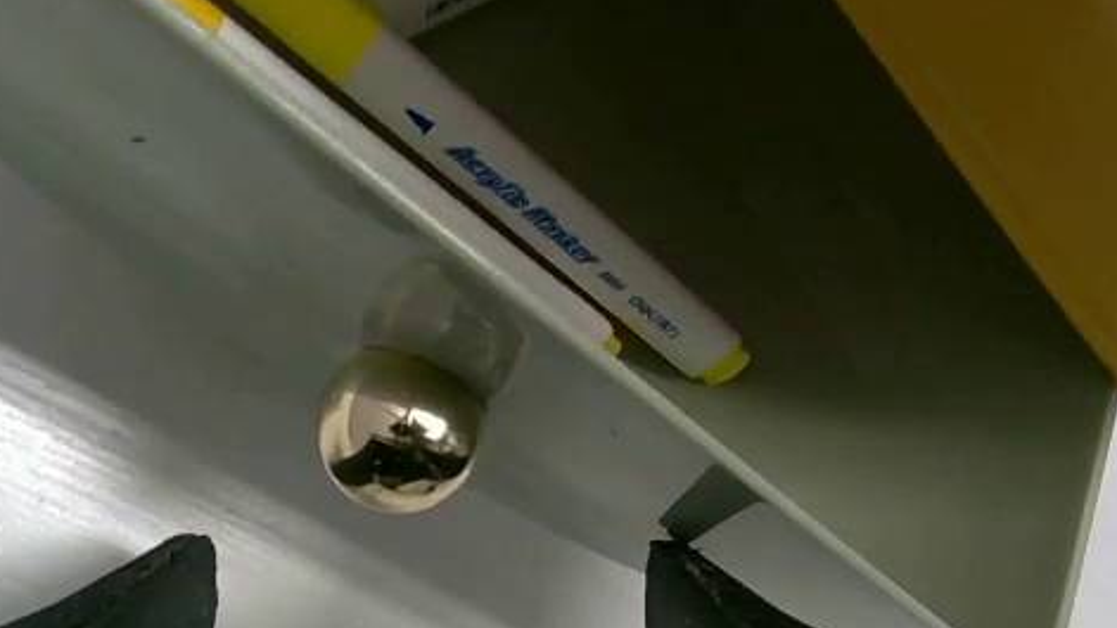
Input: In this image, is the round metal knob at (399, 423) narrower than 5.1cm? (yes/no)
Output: yes
